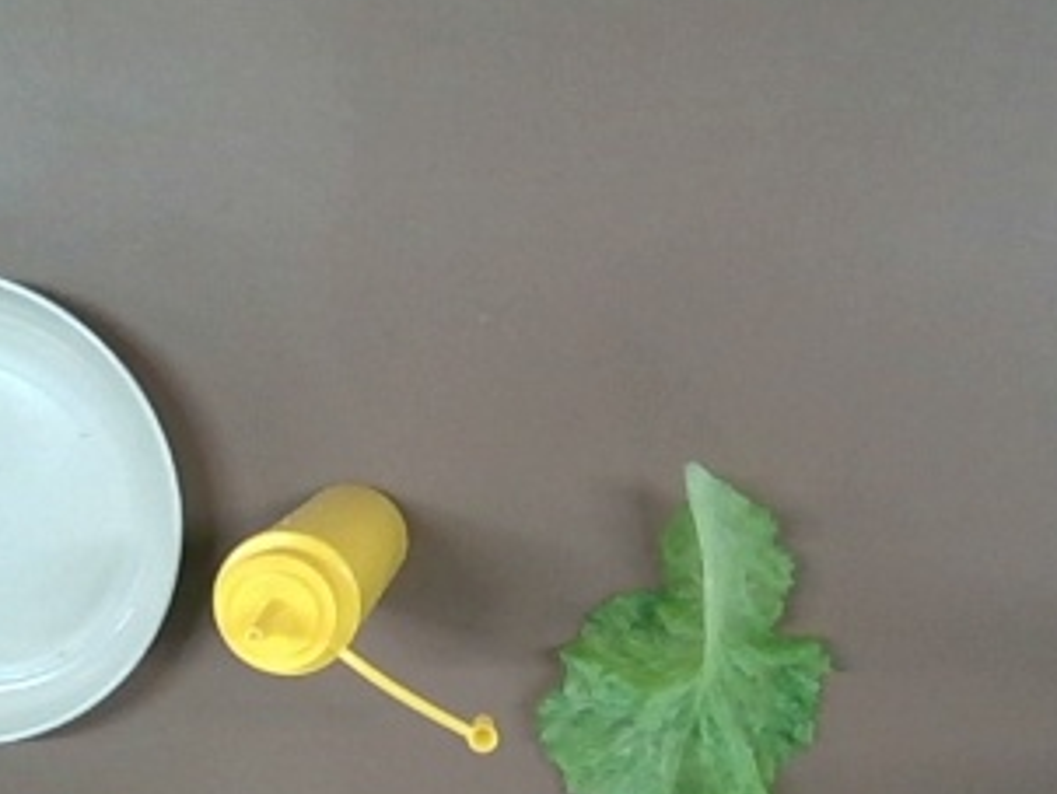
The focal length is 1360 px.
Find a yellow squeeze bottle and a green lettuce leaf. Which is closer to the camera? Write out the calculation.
Yellow squeeze bottle: pixel (302, 585), depth: about 42.4 cm
Green lettuce leaf: pixel (673, 718), depth: about 57.0 cm
Comparison: 42.4 < 57.0
Answer: yellow squeeze bottle
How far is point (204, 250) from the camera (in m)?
0.552
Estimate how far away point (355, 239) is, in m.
0.550
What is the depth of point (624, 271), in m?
0.552
